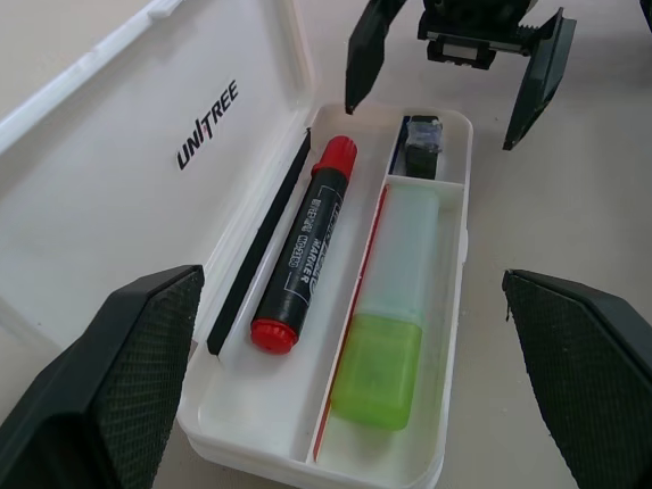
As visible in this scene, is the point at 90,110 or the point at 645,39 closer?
the point at 90,110

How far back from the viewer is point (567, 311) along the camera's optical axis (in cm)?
7.6

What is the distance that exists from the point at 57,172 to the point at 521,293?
11.5cm

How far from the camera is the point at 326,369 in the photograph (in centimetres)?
16.9

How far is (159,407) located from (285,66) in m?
0.200

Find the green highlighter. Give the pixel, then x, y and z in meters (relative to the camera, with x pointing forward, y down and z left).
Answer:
(388, 322), at (0.172, 0.030, -0.024)

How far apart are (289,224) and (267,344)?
6.6 cm

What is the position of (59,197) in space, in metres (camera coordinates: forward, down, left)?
(0.115, -0.012, 0.069)

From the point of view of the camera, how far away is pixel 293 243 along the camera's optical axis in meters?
0.191

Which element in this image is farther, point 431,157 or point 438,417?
point 431,157

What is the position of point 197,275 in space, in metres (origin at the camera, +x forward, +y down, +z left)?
(0.098, 0.007, 0.028)

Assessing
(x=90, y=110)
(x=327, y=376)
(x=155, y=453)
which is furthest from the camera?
(x=327, y=376)

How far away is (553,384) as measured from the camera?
7.9 centimetres

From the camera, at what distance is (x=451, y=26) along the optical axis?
0.227m

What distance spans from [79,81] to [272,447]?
12.5 cm

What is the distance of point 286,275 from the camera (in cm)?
18.1

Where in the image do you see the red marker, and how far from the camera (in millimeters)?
[304, 245], 190 millimeters

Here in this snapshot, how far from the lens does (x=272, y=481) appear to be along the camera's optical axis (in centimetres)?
14.5

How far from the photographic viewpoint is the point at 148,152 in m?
0.145
